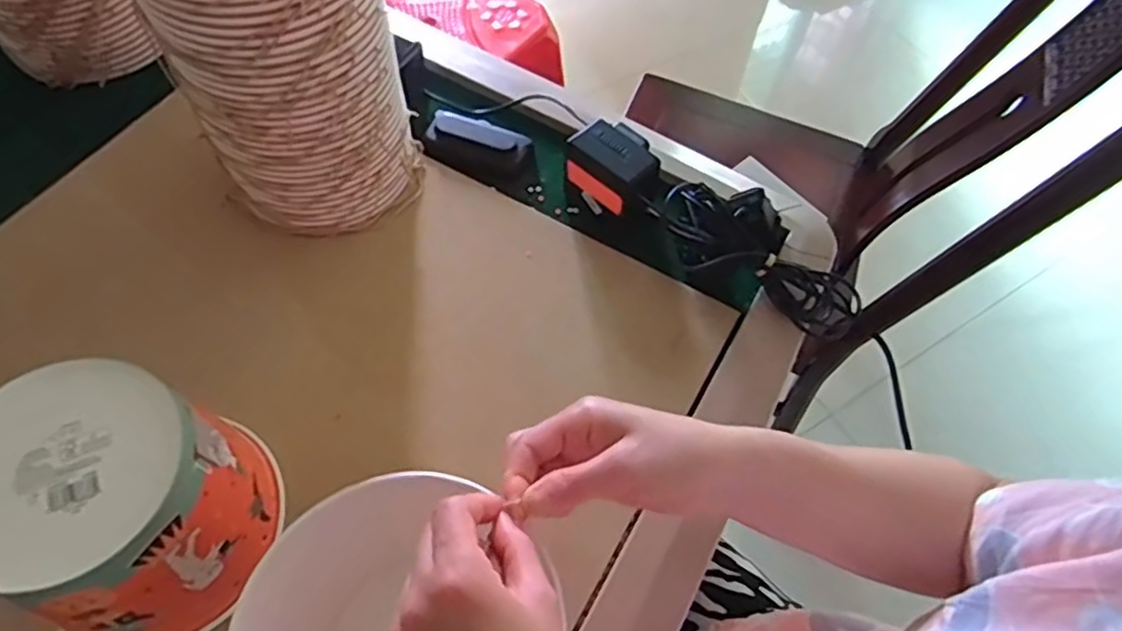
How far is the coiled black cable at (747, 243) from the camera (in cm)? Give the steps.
Endpoints: (661, 204), (861, 306)
Real size ≈ 19.9 cm
Size in pixels = √((861 − 661)² + (306 − 204)²) = 225 px
Focal length ≈ 690 px
Depth = focal length × real size ÷ size in pixels = 690 × 19.9 ÷ 225 = 61.0 cm
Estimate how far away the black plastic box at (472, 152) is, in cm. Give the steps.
Endpoints: (423, 135), (535, 178)
Real size ≈ 11.8 cm
Size in pixels = √((535 − 423)² + (178 − 135)²) = 120 px
Depth = focal length × real size ÷ size in pixels = 690 × 11.8 ÷ 120 = 67.9 cm
